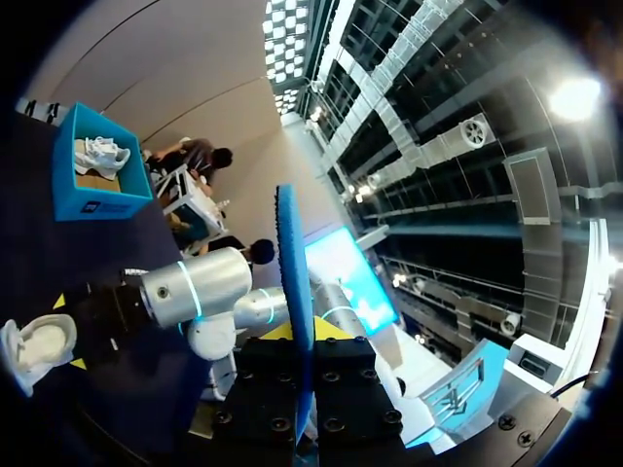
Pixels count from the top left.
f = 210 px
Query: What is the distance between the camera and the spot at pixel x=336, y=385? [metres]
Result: 0.065m
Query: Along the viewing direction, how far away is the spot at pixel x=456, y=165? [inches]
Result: 152.4in
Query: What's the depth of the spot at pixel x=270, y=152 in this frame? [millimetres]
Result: 2309mm
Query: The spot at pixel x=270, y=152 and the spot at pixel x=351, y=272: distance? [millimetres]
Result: 1676mm
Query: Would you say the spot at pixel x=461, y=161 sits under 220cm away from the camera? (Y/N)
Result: N
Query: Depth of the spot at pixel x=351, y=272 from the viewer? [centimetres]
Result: 179.9cm
